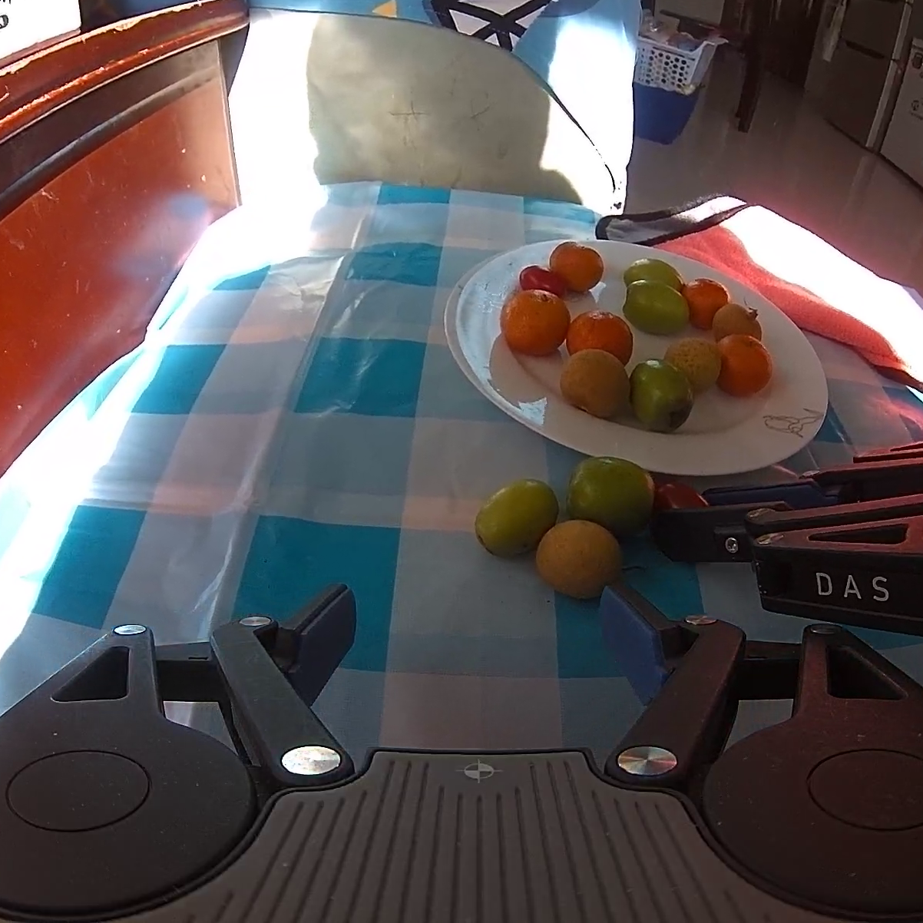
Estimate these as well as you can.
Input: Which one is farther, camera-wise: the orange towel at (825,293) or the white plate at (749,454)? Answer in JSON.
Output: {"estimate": "orange towel"}
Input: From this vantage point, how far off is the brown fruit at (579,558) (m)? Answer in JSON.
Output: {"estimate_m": 0.184}
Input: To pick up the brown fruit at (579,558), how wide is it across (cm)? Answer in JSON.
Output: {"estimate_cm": 3.0}
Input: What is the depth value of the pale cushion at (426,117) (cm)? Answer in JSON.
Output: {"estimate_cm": 37.9}
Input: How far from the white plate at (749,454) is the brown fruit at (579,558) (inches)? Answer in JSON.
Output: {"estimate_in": 3.8}
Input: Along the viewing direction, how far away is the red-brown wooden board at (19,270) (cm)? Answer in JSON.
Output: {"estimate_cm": 18.5}
